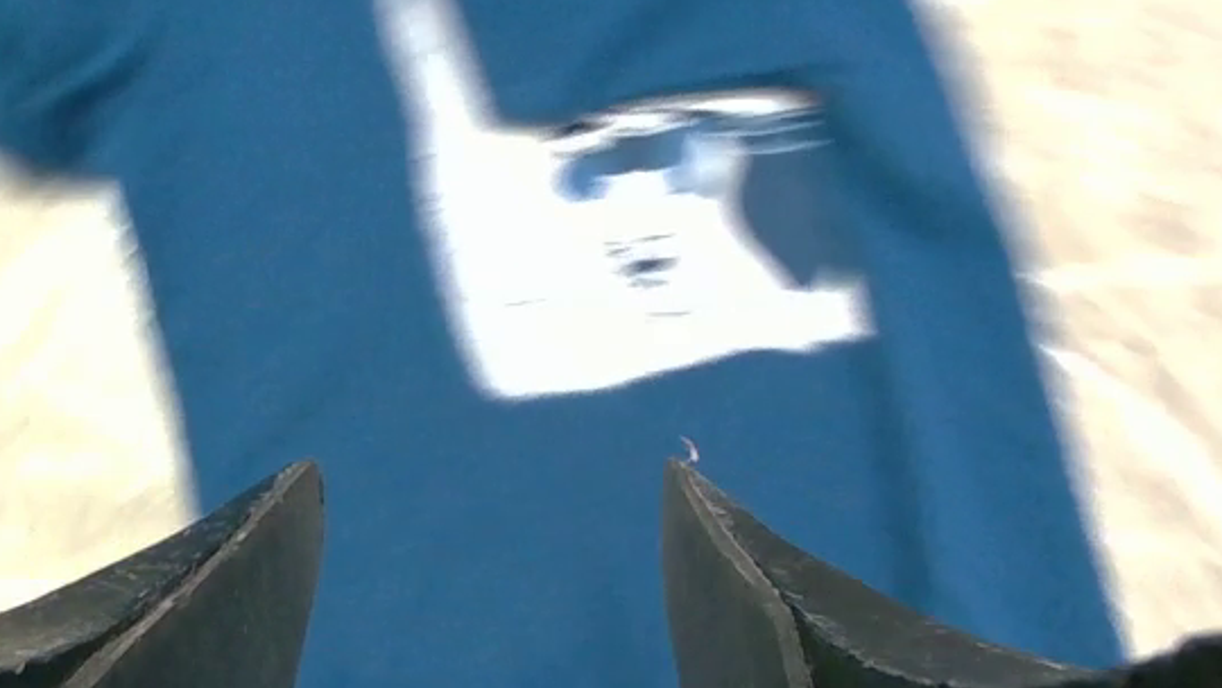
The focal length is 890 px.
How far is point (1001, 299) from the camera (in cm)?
35.6
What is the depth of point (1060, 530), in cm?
34.9
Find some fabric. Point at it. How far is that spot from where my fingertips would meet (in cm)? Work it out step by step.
Where the fingertips would meet: at (486, 486), depth ≈ 14.9 cm
Fabric: at (478, 279), depth ≈ 34.8 cm
Forward = object depth − fingertip depth = 34.8 − 14.9 = 19.9 cm
Right of the fingertips ≈ -1.0 cm
Down from the fingertips ≈ -5.6 cm
Total distance = √(forward² + right² + down²) = √(19.9² + (-1.0)² + (-5.6)²) = 20.7 cm
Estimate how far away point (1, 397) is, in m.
0.336
